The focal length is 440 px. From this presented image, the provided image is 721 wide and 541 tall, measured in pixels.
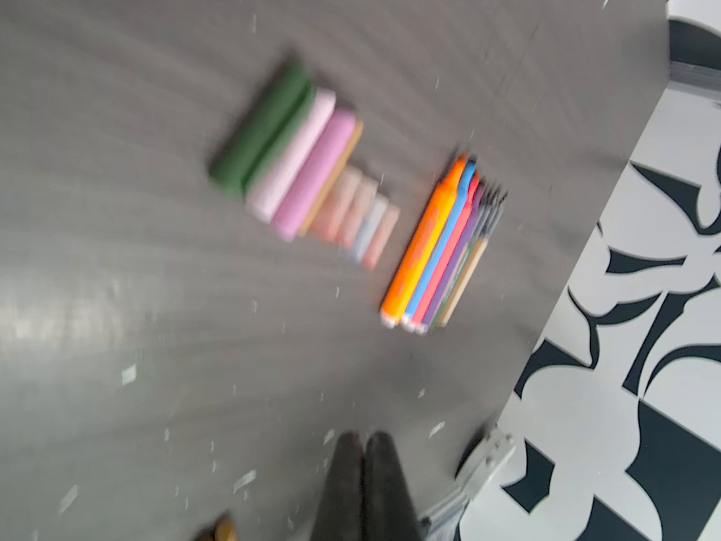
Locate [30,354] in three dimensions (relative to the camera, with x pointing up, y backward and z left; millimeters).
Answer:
(-27, -160, 117)

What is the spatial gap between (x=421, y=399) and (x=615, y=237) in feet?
1.685

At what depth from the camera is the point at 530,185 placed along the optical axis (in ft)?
1.436

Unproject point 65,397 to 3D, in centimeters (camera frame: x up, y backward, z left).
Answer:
(-4.5, -17.8, 11.5)

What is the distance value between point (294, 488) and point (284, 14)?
0.311 m

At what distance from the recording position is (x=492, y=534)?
2.834 ft

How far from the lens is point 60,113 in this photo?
0.129 m

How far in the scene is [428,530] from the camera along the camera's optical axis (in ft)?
2.350

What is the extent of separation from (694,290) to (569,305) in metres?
0.185

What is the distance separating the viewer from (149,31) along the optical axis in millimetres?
134

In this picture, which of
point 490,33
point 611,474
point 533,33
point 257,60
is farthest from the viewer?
point 611,474

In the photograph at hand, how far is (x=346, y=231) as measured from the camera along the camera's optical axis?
9.20 inches

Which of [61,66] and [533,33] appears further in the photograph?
[533,33]

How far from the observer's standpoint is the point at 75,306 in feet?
0.535

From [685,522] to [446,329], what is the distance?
558mm

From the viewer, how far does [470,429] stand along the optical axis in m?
0.674

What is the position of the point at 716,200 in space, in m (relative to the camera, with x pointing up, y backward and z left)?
(0.106, -0.690, -0.565)

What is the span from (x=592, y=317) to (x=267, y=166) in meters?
0.759

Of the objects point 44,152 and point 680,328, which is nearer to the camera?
point 44,152

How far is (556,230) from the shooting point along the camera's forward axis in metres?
0.574

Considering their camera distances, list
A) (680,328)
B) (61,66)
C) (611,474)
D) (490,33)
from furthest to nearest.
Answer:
(611,474) → (680,328) → (490,33) → (61,66)

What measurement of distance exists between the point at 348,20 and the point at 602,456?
31.67 inches

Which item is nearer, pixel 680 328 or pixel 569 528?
pixel 680 328
